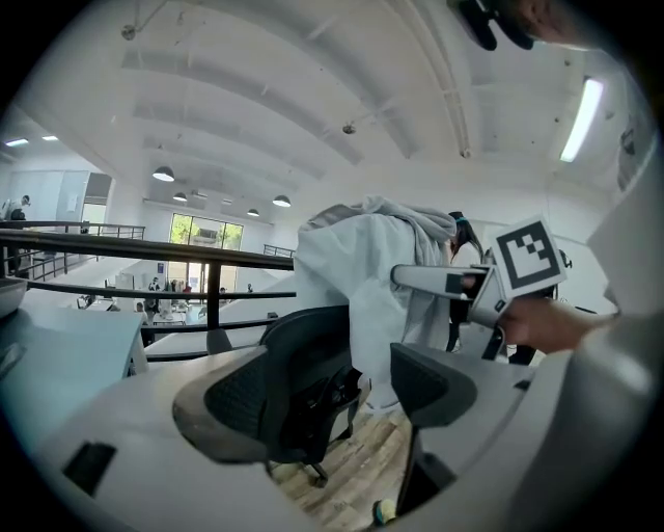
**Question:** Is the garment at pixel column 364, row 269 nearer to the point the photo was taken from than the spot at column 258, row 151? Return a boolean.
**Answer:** true

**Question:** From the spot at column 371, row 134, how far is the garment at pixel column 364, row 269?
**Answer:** about 3.81 m

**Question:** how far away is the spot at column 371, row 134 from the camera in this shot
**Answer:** about 2.66 m

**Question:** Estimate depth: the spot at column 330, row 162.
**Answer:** about 4.03 m

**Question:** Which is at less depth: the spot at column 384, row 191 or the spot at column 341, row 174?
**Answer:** the spot at column 384, row 191

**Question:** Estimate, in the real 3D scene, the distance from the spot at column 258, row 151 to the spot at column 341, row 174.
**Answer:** about 2.47 m

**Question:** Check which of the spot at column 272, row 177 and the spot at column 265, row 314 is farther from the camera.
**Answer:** the spot at column 272, row 177

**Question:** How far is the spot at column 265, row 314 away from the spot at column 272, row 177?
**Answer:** about 4.71 m

